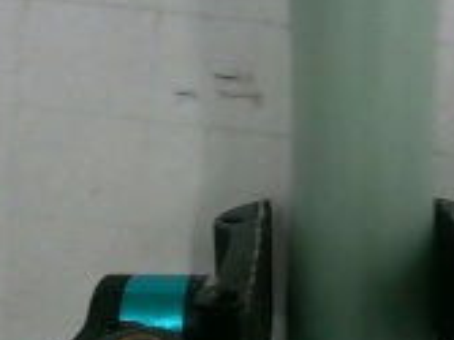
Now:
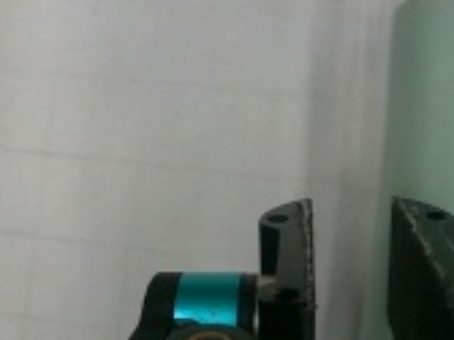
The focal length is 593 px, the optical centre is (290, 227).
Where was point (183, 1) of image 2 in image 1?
out of view
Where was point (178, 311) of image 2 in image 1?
on the gripper
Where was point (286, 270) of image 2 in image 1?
on the gripper
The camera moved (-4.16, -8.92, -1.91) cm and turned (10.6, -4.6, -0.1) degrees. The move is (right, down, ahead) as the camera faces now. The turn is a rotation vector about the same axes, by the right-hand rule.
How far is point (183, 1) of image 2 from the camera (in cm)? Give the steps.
Match in image 1: out of view, so can't triangulate
Depth by eye ≈ 14.3 cm
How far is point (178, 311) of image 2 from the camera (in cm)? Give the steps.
Match in image 1: it moves with the camera, so can't triangulate
Depth by eye ≈ 7.3 cm
